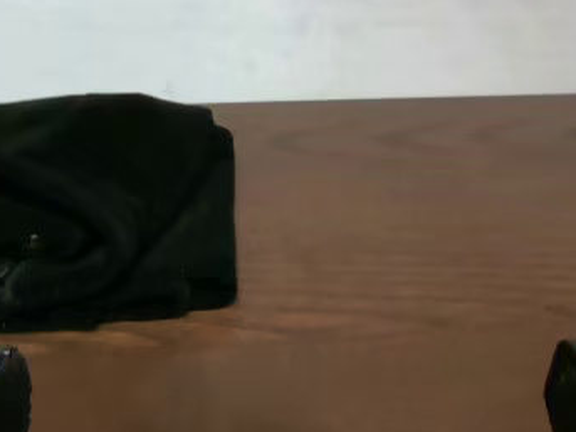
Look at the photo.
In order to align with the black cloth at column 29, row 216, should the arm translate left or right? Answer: My answer: left.
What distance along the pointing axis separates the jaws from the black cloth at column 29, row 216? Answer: The black cloth at column 29, row 216 is 9 inches ahead.
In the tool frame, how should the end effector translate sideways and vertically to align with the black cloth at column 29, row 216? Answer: It's 6 inches left and 4 inches down in the gripper's frame.
